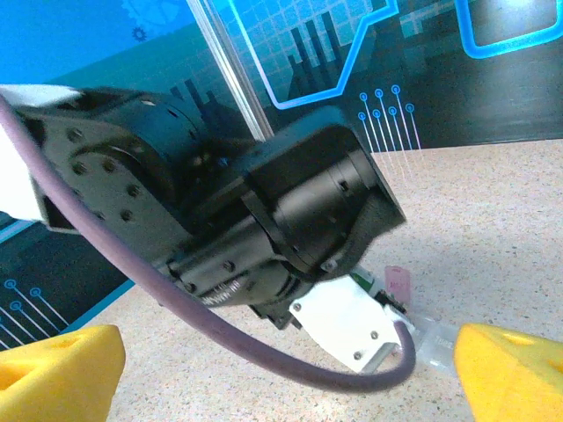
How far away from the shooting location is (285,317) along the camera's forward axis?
0.902ft

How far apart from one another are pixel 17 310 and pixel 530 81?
0.947m

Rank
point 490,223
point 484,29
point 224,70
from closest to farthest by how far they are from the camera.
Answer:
point 490,223 < point 484,29 < point 224,70

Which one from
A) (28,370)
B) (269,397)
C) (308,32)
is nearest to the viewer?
(28,370)

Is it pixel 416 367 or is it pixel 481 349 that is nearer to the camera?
pixel 481 349

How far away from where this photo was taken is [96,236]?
106 mm

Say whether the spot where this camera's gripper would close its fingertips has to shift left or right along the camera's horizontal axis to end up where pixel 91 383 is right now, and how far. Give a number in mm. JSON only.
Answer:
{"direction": "left", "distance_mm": 46}

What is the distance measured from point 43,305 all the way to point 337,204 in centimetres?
73.2

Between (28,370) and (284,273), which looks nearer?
(28,370)

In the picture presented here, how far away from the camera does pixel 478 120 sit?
1.865 ft

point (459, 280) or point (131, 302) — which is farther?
point (131, 302)

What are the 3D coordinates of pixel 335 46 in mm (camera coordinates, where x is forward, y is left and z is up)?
(671, -103, 330)

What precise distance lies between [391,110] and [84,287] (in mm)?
722

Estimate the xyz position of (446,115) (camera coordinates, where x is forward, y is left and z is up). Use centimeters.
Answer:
(60.2, -28.8, 17.4)

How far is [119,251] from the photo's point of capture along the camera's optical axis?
0.345 feet

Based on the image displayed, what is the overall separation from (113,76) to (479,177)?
723 millimetres

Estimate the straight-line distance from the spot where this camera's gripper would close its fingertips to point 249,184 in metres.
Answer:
0.084

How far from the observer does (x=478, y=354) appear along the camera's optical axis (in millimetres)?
83

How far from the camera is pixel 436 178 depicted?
1.827ft

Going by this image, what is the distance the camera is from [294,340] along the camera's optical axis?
1.295 ft

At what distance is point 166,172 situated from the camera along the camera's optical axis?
0.146 metres

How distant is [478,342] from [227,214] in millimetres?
118

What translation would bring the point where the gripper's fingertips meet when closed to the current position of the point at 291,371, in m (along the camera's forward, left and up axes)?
(0.022, -0.002, -0.018)

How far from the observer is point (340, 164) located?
0.513 ft

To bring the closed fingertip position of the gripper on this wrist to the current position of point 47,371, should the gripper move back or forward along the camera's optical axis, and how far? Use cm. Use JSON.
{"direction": "back", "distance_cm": 2.7}

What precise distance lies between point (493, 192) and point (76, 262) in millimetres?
758

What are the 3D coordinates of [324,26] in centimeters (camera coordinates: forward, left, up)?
(66.5, -8.0, 36.5)
